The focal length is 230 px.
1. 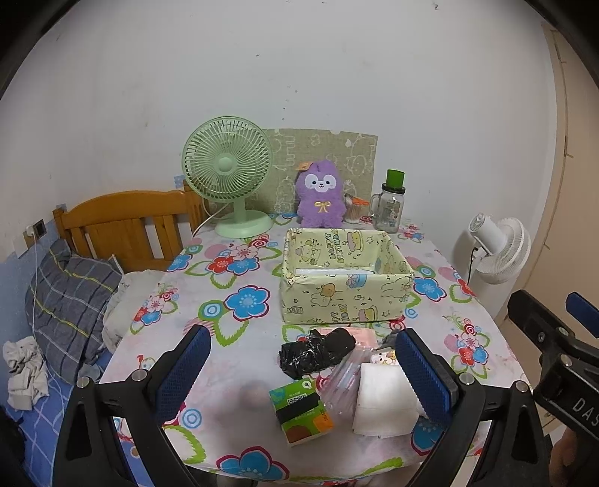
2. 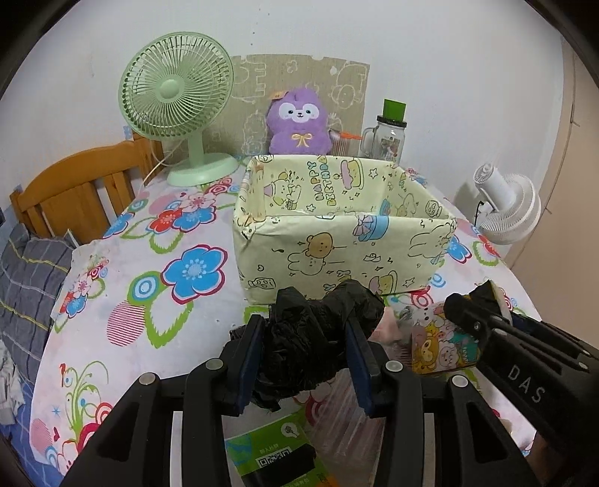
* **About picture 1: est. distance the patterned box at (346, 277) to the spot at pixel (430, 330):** 19.2 centimetres.
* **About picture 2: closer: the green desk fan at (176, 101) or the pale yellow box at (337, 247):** The pale yellow box.
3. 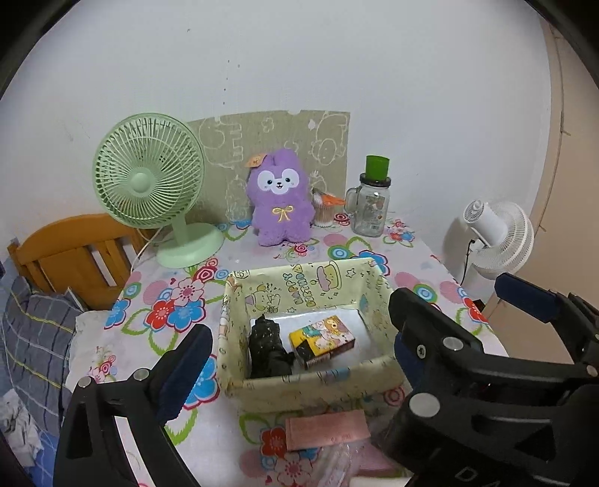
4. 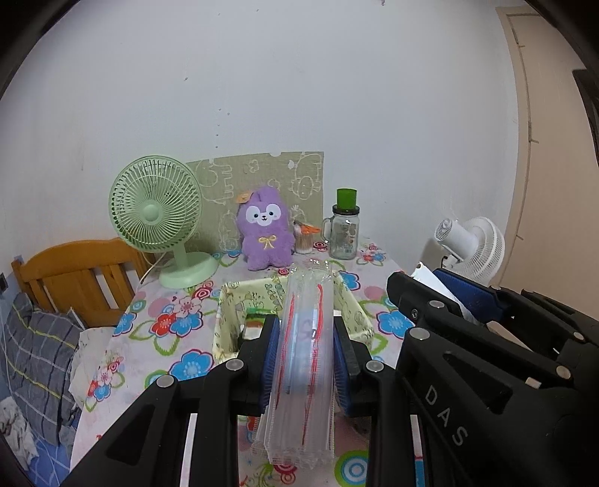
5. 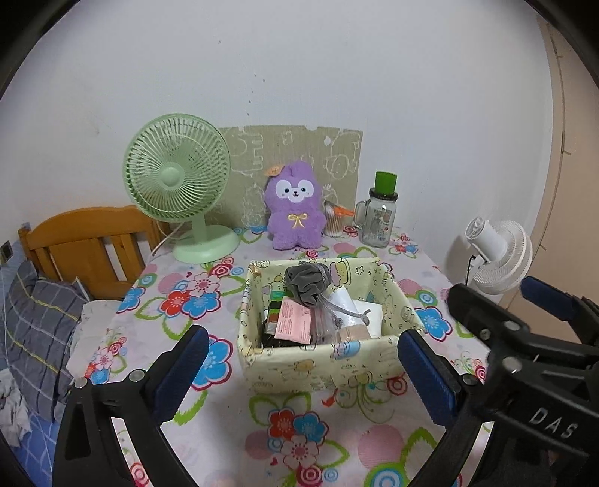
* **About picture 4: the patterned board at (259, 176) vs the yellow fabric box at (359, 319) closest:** The yellow fabric box.
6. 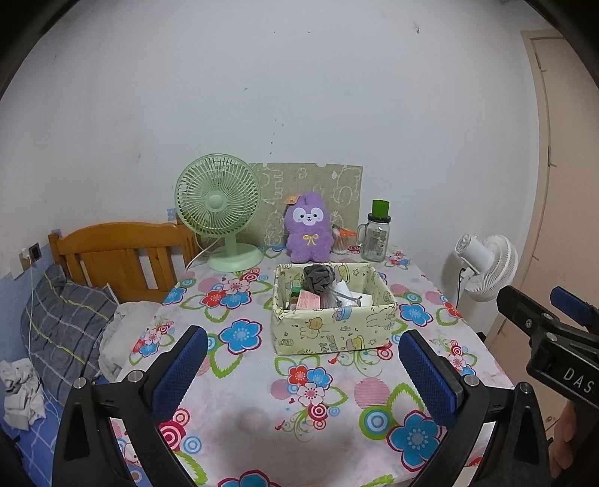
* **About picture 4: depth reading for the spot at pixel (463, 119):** 61.4 centimetres.
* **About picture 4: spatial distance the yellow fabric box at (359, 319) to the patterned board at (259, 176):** 49.2 centimetres.
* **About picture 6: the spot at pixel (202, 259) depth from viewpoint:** 69.5 centimetres.
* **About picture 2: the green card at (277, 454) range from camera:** 10.4 centimetres.
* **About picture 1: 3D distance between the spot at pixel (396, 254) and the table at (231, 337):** 30.3 centimetres.
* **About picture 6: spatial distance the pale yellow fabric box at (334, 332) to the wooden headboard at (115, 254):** 91.8 centimetres.
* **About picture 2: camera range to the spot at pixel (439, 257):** 20.1 centimetres.
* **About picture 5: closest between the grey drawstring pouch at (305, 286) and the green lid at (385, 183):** The grey drawstring pouch.
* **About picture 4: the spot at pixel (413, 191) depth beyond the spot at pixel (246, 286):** 36.2 centimetres.
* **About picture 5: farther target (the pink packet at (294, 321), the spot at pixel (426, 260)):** The spot at pixel (426, 260).
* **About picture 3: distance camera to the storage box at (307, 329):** 29.1 centimetres.
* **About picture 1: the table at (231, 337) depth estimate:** 33.3 centimetres.
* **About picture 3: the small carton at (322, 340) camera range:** 27.5 centimetres.
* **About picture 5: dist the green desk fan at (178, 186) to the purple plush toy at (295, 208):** 26.3 centimetres.
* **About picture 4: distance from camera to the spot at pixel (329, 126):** 58.1 centimetres.
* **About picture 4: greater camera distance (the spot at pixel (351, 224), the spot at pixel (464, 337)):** The spot at pixel (351, 224).
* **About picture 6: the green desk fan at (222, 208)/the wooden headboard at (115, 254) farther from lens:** The wooden headboard.
